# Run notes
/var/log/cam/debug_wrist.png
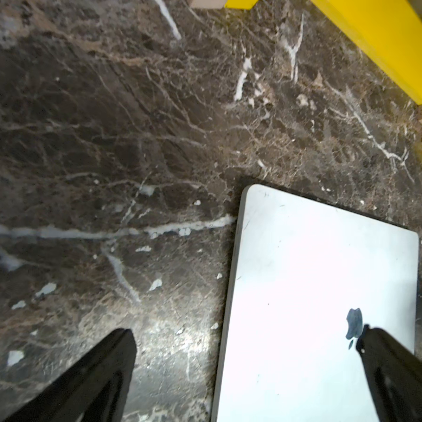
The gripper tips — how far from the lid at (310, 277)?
129 millimetres.

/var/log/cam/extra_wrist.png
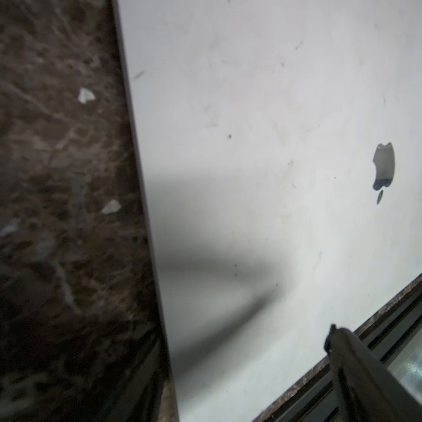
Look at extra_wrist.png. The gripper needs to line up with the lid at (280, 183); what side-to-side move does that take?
15 millimetres right.

